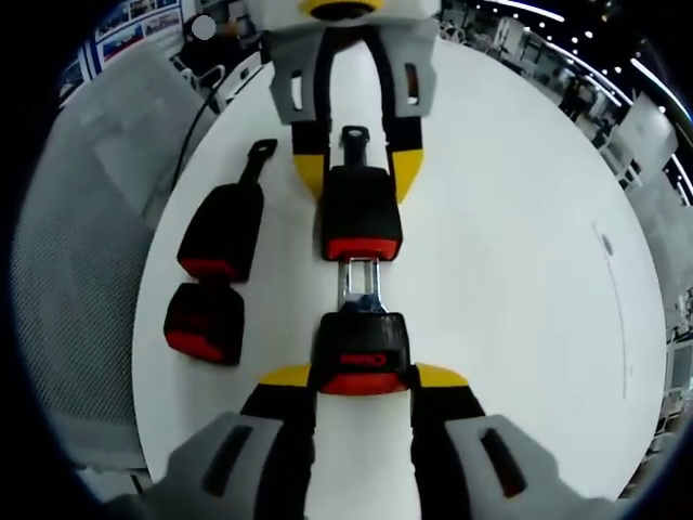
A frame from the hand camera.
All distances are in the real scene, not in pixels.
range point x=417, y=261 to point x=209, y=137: 29.0cm
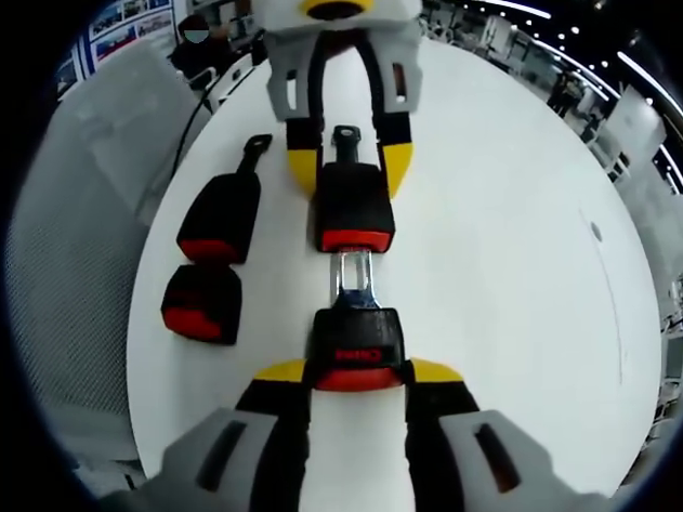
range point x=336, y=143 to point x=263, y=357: 19.6cm
